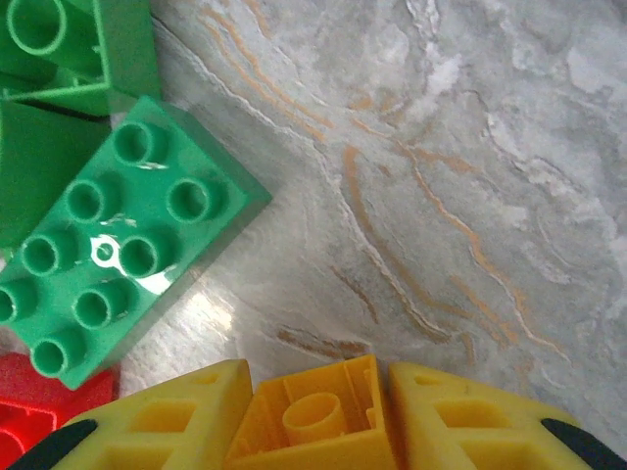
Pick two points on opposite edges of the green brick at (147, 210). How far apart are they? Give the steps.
Physical span ≈ 6.4 cm
Edges: (24, 340), (215, 140)
Apparent span = √((215 − 24)² + (340 − 140)²) = 277 px
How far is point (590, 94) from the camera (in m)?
0.083
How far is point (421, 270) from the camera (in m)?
0.093
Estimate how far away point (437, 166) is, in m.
0.090
